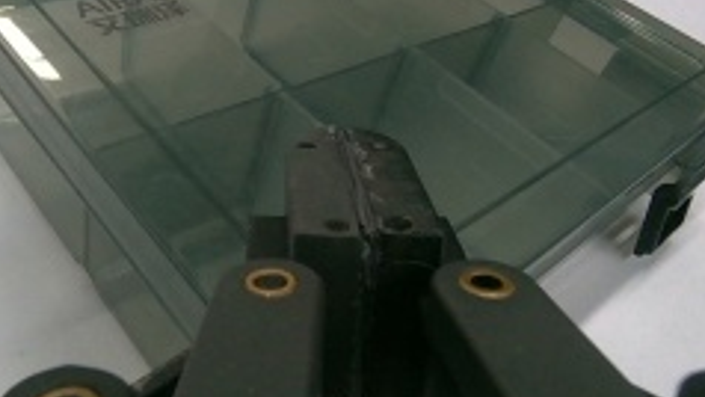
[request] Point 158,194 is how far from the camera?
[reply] ~111 mm
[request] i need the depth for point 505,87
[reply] ~181 mm
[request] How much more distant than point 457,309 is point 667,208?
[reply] ~125 mm
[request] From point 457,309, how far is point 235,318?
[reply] ~24 mm
